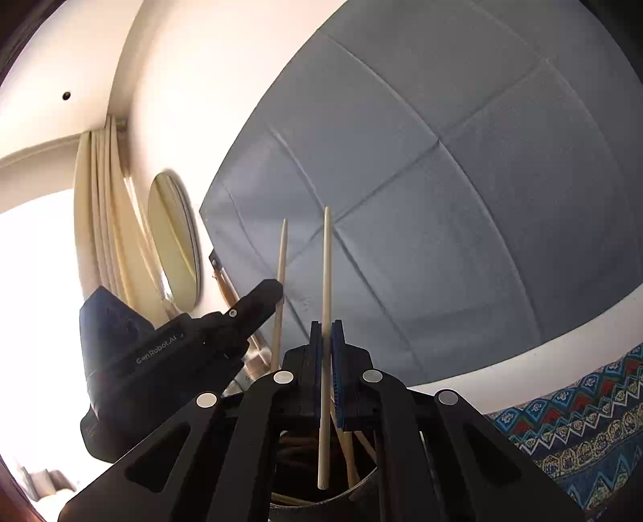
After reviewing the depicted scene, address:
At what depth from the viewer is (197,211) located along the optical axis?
680mm

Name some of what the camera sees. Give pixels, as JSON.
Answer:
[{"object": "mirror", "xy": [175, 241]}, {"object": "patterned blue tablecloth", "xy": [583, 422]}]

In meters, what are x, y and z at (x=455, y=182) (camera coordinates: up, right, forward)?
(0.103, 0.164, 0.256)

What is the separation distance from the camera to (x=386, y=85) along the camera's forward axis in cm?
26.6

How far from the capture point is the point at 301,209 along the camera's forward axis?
42.2 cm

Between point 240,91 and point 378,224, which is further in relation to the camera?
point 240,91

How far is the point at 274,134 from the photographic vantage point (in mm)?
412

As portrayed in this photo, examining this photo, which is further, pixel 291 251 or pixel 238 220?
pixel 238 220

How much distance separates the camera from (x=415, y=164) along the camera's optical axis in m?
0.28

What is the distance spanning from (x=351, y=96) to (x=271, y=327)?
52.3cm

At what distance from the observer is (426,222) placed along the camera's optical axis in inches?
11.63

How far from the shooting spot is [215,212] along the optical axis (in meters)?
0.61

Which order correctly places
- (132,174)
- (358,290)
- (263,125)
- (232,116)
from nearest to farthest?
(358,290) < (263,125) < (232,116) < (132,174)

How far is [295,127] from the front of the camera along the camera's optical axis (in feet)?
1.25

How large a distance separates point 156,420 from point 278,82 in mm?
518

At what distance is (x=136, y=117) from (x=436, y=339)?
1.80m

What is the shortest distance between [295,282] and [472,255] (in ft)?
1.07

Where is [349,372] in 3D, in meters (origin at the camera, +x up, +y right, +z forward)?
(-0.038, 0.011, 0.084)
